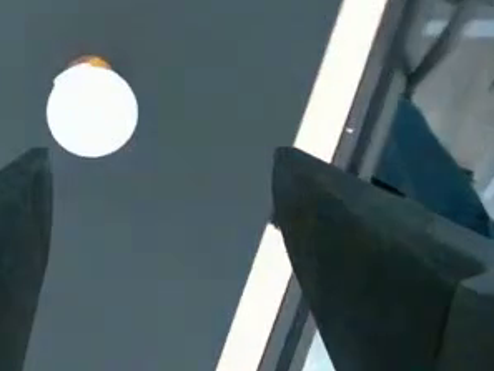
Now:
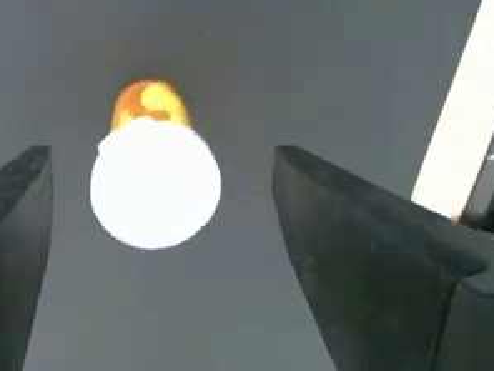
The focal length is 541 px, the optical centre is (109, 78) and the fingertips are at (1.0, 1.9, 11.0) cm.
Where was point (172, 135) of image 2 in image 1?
[104, 78]
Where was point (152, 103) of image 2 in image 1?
[90, 65]
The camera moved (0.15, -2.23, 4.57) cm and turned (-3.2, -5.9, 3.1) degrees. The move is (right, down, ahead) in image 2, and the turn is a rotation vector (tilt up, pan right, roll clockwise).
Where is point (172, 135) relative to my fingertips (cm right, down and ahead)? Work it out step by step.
Match in image 1: (104, 78)
Lens distortion: small
With the camera's turn undone = (104, 78) rotated by (3.2, 5.9, -3.1) degrees = (159, 46)
Parallax in y = 46 − 135 = -89 px
Pixels from centre = 46 − 78 = -32 px
Depth = (focal length × move down − pixels from centre × move ahead) ÷ parallax = (541 × (-2.23) − (-32) × 4.57) ÷ (-89) = (-1206.43 − (-146.24)) ÷ (-89) = -1060.19 ÷ (-89) = 11.9 cm
Right of the camera = (x − centre x) × depth ÷ focal length = (172 − 109) × 11.9 ÷ 541 = 1.4 cm
Down from the camera = (y − centre y) × depth ÷ focal length = (135 − 78) × 11.9 ÷ 541 = 1.3 cm
From the fingertips = (right, down, depth) − fingertips = (1.4, 1.3, 11.9) − (1.0, 1.9, 11.0) = (0.4, -0.6, 0.9) cm
If I closed now, would that point be between the fingertips? maybe
